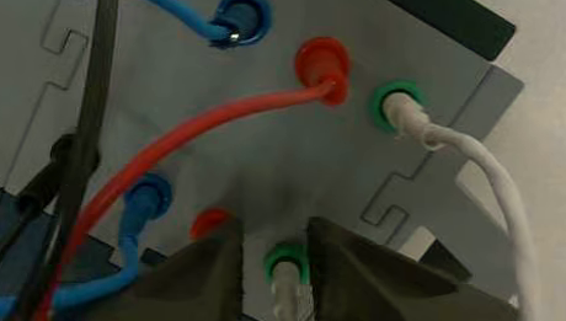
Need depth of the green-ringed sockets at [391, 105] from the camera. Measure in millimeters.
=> 137 millimeters.
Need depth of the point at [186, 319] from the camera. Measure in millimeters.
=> 81 millimeters.
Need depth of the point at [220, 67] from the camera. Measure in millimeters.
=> 140 millimeters.
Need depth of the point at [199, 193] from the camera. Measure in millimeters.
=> 152 millimeters.
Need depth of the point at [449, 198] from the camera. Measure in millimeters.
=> 149 millimeters.
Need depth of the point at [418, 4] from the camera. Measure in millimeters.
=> 133 millimeters.
